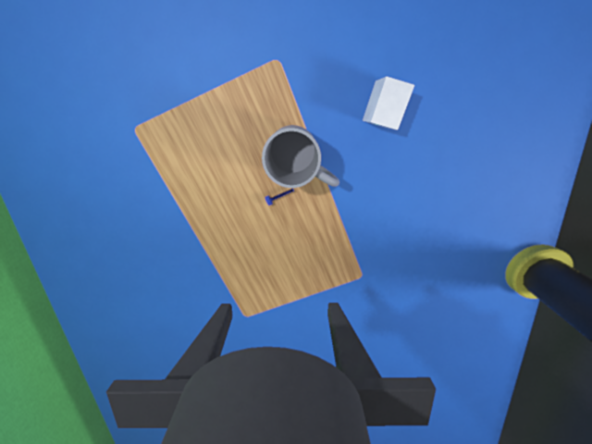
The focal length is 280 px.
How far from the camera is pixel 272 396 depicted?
76 millimetres

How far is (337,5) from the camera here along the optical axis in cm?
33.3

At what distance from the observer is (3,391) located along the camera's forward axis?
0.494m

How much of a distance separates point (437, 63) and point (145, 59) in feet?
1.202

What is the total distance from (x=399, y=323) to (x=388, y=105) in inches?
14.41

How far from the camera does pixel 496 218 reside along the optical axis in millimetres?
429

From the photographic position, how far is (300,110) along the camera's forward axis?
0.375m

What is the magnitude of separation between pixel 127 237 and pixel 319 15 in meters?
0.413

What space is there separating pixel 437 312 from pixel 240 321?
343 millimetres

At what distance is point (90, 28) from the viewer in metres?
0.343

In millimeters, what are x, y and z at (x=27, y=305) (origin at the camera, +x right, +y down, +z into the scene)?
(-518, 161, 545)

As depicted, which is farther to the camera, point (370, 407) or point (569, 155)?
point (569, 155)

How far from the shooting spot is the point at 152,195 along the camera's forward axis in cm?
41.9

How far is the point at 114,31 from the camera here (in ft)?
1.130

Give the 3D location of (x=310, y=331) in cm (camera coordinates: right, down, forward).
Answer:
(2.6, 19.7, 50.9)

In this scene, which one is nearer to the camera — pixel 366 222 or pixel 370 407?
pixel 370 407

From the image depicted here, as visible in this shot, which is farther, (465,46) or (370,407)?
(465,46)
